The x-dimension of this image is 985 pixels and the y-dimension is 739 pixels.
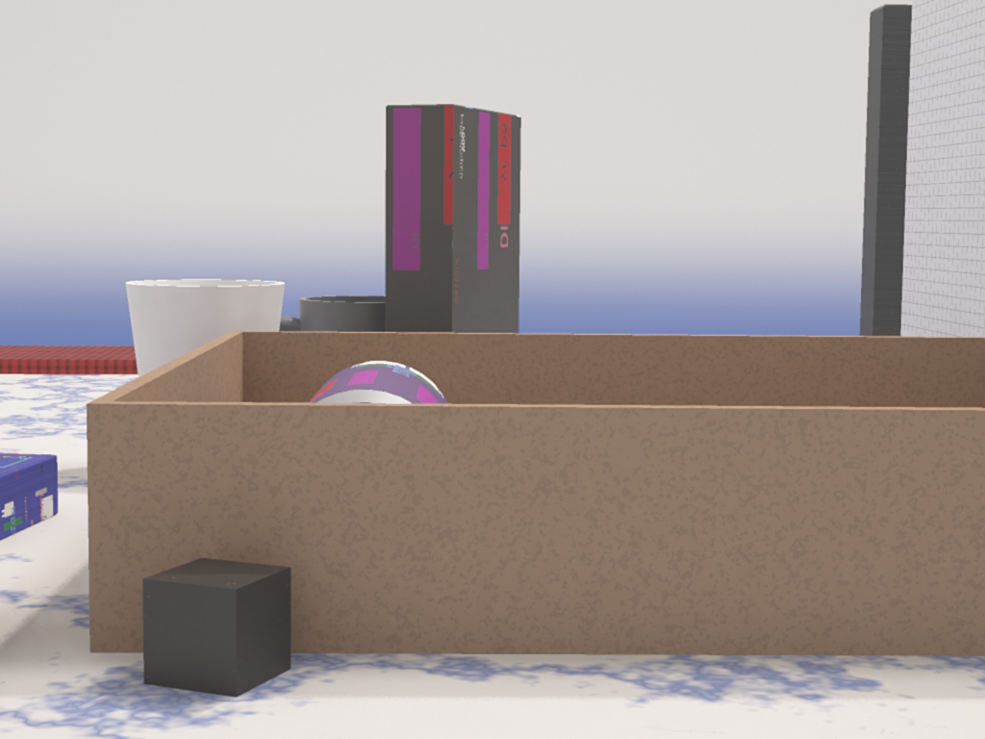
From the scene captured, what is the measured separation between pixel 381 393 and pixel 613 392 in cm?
22.2

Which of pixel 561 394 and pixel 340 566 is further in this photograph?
pixel 561 394

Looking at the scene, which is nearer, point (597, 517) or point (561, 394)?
point (597, 517)

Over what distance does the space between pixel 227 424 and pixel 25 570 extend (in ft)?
0.52

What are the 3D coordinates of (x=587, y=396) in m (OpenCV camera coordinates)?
(0.046, 0.013, 0.768)

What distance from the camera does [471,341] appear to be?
764mm

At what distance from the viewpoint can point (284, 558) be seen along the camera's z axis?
475 millimetres

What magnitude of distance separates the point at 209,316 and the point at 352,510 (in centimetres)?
31.5

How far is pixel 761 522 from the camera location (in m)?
0.48

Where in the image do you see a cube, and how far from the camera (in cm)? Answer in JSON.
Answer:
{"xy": [216, 625], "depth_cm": 43.4}

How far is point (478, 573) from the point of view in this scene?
476mm

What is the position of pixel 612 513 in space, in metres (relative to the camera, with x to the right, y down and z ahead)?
(0.036, 0.043, 0.475)

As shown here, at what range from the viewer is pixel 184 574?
447mm

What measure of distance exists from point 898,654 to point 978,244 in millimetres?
754

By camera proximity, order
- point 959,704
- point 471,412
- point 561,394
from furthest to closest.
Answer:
point 561,394, point 471,412, point 959,704

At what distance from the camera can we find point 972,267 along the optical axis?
118.6 cm

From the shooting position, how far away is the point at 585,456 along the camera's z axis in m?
0.47

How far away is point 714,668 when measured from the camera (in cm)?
46.6
